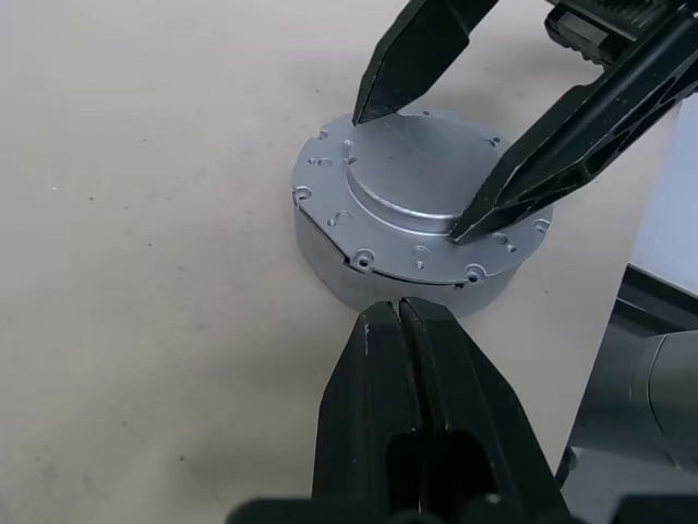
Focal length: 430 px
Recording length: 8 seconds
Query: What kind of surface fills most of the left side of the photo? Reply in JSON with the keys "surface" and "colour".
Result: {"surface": "flat tabletop", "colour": "pale beige-grey"}
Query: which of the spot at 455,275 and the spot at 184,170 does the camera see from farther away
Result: The spot at 184,170 is further away.
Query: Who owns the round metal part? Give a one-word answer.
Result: Unknown
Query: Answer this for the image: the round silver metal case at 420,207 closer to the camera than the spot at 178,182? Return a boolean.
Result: true
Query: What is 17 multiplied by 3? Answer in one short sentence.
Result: 17 multiplied by 3 is 51.
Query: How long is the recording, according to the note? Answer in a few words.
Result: 8 seconds
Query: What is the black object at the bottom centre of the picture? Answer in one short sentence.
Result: It is a black robot gripper with its two fingers close together.
